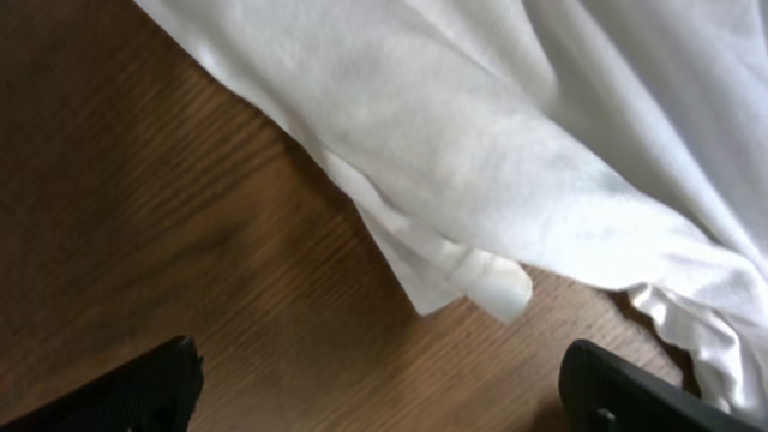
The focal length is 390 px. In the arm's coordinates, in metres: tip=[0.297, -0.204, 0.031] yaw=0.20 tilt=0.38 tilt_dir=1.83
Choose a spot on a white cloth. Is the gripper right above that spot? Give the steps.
White cloth: at (454, 101)
Going straight down, the gripper lands at: (383, 306)
Gap right in the picture ~ 0.018 m
Gap up in the picture ~ 0.062 m
Picture right, in the arm's axes = (cos(yaw), sin(yaw)) = (cos(0.20), sin(0.20)) = (0.980, 0.199)
Picture up, in the arm's axes = (-sin(yaw), cos(yaw)) = (-0.199, 0.980)
Move = gap right * picture right + gap up * picture up = 0.018 * (0.980, 0.199) + 0.062 * (-0.199, 0.980) = (0.005, 0.064) m
Target = tip + move = (0.297, -0.204) + (0.005, 0.064) = (0.302, -0.140) m
Distance to move = sqrt(0.005**2 + 0.064**2) = 0.064 m
Lined up (within 0.02 m)? 0.064 >= 0.02, so no
